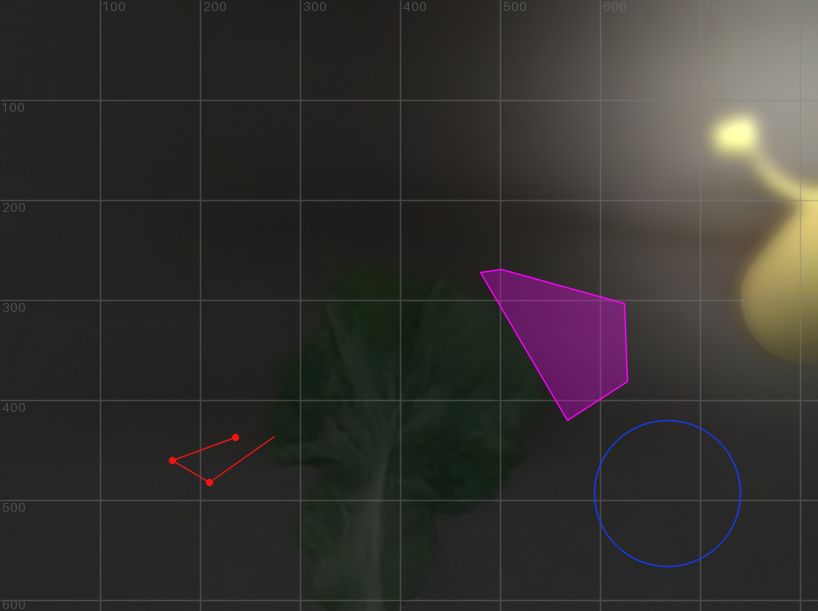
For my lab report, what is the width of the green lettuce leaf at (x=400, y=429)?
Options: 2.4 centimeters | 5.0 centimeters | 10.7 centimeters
10.7 centimeters
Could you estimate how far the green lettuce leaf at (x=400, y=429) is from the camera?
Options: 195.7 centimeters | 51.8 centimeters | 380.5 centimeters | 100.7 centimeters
51.8 centimeters
